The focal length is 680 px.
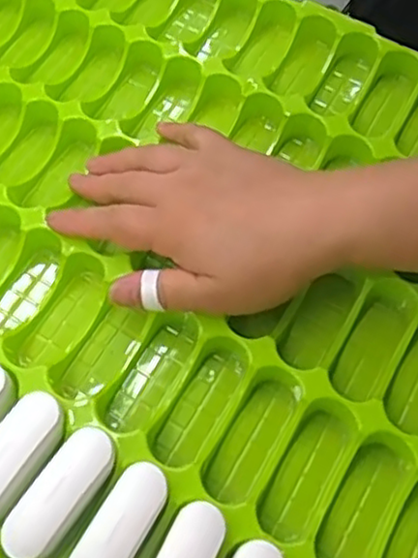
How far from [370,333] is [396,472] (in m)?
0.076

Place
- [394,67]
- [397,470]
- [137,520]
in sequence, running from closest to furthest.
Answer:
1. [137,520]
2. [397,470]
3. [394,67]

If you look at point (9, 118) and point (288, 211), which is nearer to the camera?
point (288, 211)

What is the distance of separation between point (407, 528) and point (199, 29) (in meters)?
0.343

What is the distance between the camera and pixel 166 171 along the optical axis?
1.255 ft

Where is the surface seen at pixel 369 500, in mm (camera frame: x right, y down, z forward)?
(81, 111, 362)

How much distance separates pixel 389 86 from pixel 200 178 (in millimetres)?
172

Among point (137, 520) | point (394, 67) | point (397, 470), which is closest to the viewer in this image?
point (137, 520)

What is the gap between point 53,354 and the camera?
391 mm

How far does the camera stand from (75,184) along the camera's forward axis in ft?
1.372

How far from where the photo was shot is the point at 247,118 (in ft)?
1.468

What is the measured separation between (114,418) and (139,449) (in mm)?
40

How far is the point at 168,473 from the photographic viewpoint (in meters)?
0.345

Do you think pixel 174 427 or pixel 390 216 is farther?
pixel 174 427

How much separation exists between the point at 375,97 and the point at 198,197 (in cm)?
17.2

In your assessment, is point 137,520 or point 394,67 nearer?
point 137,520

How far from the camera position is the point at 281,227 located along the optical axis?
339 mm

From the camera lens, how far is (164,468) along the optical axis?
0.345 m

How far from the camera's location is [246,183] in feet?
1.182

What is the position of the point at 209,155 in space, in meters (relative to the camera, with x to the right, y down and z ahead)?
(0.000, -0.071, 0.386)

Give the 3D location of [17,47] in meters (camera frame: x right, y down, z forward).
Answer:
(-0.142, -0.171, 0.483)

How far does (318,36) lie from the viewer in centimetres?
46.1

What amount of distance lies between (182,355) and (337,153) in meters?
0.162
